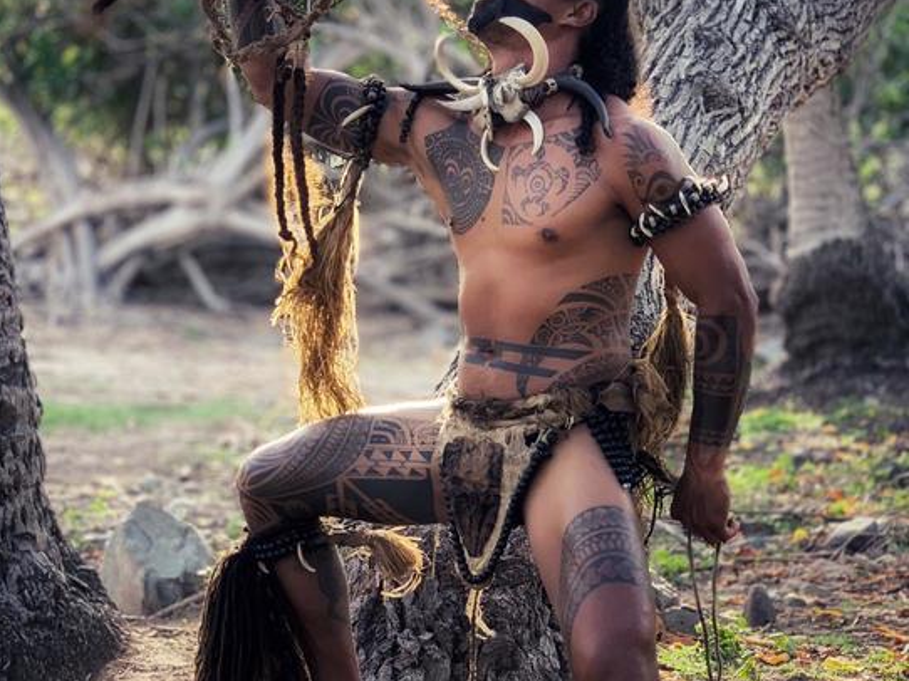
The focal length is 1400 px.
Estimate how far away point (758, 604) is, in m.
4.988
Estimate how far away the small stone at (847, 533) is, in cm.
593.4
